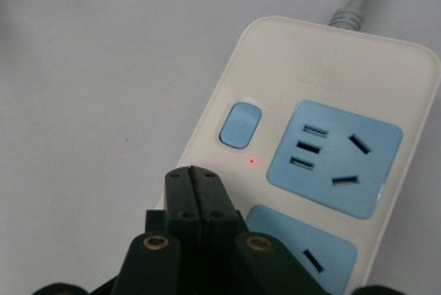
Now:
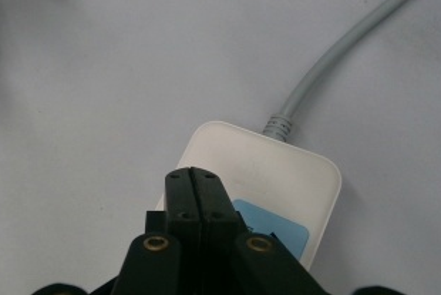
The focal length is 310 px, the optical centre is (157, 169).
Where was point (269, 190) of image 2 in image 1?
[345, 87]
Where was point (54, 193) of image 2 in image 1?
[69, 126]
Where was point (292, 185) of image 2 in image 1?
[375, 79]
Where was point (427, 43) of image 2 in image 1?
out of view
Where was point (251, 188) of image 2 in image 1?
[321, 87]
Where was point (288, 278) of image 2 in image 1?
on the gripper
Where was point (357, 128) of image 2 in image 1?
out of view
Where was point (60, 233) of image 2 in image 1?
[77, 169]
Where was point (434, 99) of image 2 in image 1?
out of view
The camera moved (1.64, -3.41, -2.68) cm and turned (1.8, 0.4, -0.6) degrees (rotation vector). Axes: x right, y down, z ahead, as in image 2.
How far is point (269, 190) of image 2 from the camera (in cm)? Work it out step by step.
Match in image 1: (345, 87)
Lens distortion: small
Corrected for the turn = (345, 87) rotated by (-1.8, -0.4, 0.6) degrees = (341, 100)
Parallax in y = 100 - 190 = -90 px
Pixels from centre = 100 - 169 = -69 px
Depth = (focal length * move down - pixels from centre * move ahead) / parallax = (310 * (-3.41) - (-69) * (-2.68)) / (-90) = (-1057.1 - 184.92) / (-90) = -1242.02 / (-90) = 13.8 cm
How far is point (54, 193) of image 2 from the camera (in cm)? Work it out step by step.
Match in image 1: (69, 126)
Lens distortion: small
Corrected for the turn = (69, 126) rotated by (-1.8, -0.4, 0.6) degrees = (67, 135)
Parallax in y = 135 - 193 = -58 px
Pixels from centre = 135 - 169 = -34 px
Depth = (focal length * move down - pixels from centre * move ahead) / parallax = (310 * (-3.41) - (-34) * (-2.68)) / (-58) = (-1057.1 - 91.12) / (-58) = -1148.22 / (-58) = 19.8 cm
